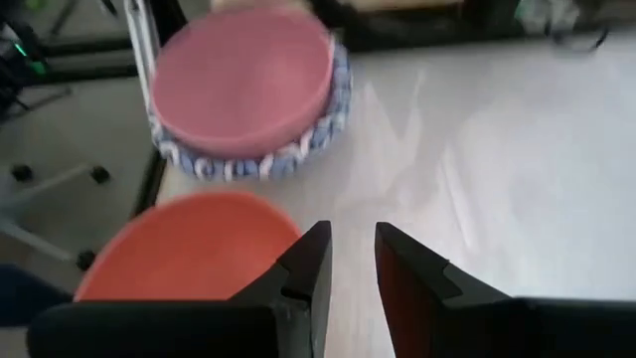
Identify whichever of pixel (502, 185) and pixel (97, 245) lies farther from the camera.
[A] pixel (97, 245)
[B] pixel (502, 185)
[A] pixel (97, 245)
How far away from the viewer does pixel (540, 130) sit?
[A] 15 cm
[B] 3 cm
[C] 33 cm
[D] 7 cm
[C] 33 cm
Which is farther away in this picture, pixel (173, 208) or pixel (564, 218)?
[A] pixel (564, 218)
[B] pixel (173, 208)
[A] pixel (564, 218)
